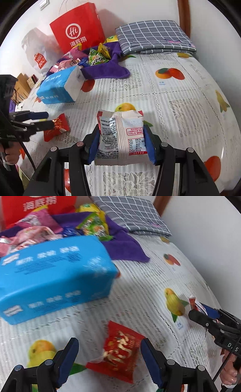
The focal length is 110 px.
Estimate depth: the blue tissue pack at pixel [52, 276]. Reply in plain English.
Its depth is about 0.095 m.

I want to know how far point [20, 276] is from the red snack packet at pixel [120, 351]. Reply in plain English.
approx 0.133 m

Less than 0.05 m between the lens and point [129, 372]? Write 1 for yes and 0 for no.
0

Give me the depth of point [20, 276]. Reply in plain English.
I'd say 0.082 m.

Along the viewing direction, how far away is the red snack packet at pixel [120, 351]? Reply in plain English.
Maybe 0.106 m.

Need the camera-distance difference: point [172, 235] minus point [109, 217]. Reply in plain English.
0.251 m behind.

